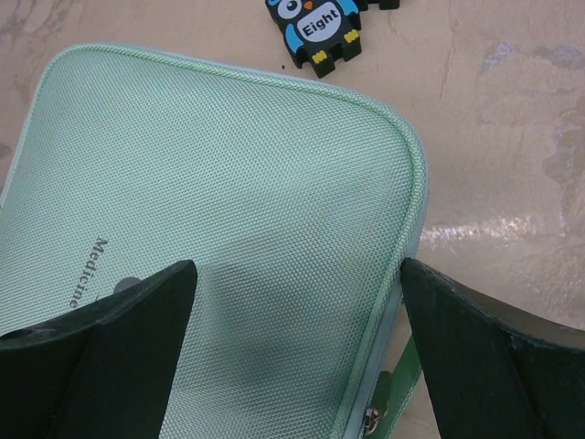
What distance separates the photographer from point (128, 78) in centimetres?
18.2

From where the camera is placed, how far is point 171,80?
0.176 metres

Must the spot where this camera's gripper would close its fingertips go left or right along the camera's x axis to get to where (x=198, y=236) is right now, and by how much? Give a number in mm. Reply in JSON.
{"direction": "left", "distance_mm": 43}

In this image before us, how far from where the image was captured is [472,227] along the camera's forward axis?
0.222 m

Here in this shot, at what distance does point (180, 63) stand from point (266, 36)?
0.403ft

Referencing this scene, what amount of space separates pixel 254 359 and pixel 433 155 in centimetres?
17.0

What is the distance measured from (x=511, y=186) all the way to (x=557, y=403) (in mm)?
189

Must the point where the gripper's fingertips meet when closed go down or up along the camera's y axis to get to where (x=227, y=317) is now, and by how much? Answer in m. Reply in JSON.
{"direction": "down", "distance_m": 0.021}

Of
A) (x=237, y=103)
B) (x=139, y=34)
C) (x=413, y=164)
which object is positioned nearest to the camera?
(x=413, y=164)

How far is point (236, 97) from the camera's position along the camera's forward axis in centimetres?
16.6

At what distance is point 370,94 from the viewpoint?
9.80 inches

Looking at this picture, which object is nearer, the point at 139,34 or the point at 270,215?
the point at 270,215

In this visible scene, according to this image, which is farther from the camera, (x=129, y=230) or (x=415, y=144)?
(x=129, y=230)

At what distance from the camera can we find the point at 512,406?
72 millimetres

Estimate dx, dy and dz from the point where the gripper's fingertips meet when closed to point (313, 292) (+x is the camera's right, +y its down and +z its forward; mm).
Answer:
(7, 9, -4)

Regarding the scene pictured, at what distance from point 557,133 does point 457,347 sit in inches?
7.41

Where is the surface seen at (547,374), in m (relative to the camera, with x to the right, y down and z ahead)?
(0.043, 0.026, 0.061)

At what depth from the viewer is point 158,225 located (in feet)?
0.542

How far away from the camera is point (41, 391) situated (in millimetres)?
62

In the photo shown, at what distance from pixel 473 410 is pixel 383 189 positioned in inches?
3.30

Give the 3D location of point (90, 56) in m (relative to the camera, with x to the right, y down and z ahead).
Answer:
(-0.113, -0.091, 0.191)

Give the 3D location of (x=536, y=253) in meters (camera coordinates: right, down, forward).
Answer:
(0.140, 0.017, 0.212)

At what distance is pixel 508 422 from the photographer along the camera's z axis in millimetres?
74

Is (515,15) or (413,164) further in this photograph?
(515,15)

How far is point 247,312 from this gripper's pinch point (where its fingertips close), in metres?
0.028

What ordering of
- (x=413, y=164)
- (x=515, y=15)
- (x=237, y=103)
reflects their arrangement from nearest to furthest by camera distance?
(x=413, y=164)
(x=237, y=103)
(x=515, y=15)

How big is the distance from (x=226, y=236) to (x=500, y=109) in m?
0.191
